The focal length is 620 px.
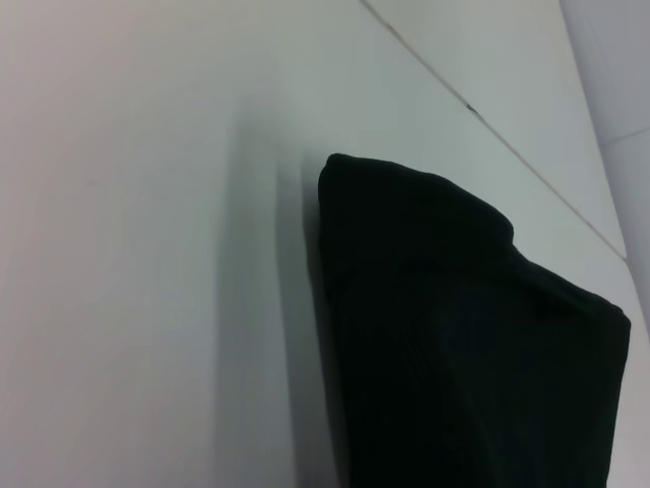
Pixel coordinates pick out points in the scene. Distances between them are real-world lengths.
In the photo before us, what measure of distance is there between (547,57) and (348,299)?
1.865 ft

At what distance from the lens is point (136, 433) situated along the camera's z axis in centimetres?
15.0

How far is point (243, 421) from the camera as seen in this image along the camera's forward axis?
17.8 cm

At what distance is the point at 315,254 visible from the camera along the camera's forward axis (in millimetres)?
231

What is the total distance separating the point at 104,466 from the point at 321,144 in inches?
6.16

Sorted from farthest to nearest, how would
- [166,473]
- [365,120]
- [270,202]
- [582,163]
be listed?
[582,163] > [365,120] > [270,202] > [166,473]

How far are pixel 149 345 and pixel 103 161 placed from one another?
1.97 inches

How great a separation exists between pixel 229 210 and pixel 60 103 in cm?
6.0

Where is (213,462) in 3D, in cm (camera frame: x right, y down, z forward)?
(-2.8, 5.7, 16.5)

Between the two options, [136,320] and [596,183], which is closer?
[136,320]

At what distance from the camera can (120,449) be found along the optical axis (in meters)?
0.14

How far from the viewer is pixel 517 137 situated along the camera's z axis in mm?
501

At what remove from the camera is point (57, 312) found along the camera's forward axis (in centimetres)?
14.1

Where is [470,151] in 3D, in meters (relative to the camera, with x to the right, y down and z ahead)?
(0.100, -0.062, 0.406)

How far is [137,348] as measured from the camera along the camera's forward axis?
156 millimetres

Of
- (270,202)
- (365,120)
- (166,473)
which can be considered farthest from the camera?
(365,120)

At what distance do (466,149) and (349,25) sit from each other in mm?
130

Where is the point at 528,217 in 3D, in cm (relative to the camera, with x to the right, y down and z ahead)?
(15.8, -2.2, 46.9)

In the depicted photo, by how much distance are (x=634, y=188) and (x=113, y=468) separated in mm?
759

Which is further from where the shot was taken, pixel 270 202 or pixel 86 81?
pixel 270 202

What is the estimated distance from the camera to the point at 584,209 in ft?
2.05

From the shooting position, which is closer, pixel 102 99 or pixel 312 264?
pixel 102 99

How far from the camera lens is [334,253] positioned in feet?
0.75
